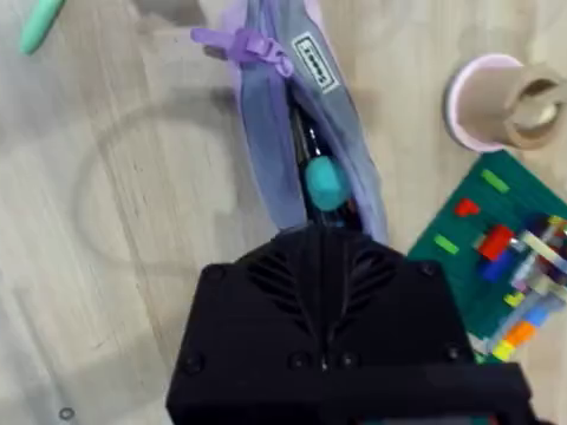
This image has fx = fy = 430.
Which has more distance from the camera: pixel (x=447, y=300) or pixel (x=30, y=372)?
pixel (x=30, y=372)
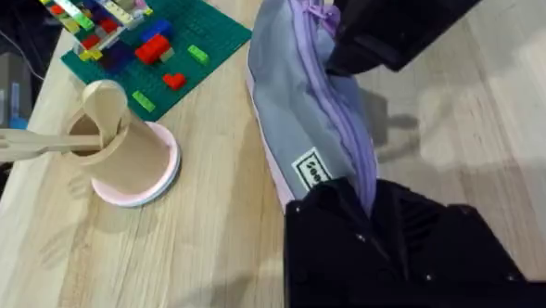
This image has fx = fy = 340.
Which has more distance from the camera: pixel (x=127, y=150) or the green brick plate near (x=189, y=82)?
green brick plate near (x=189, y=82)
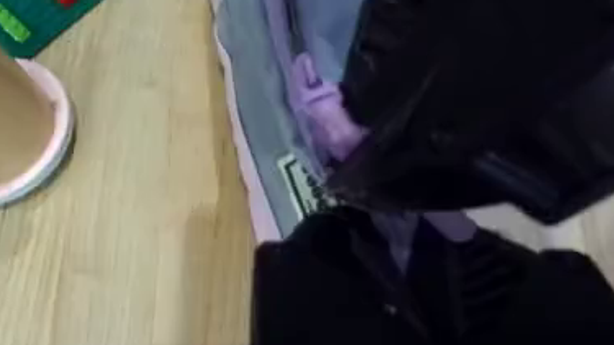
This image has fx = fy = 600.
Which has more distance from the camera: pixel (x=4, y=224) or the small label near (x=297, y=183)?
pixel (x=4, y=224)
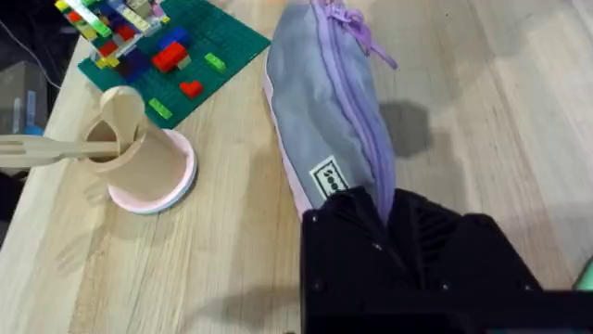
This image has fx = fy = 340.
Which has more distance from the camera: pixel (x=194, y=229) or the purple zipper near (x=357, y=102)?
pixel (x=194, y=229)
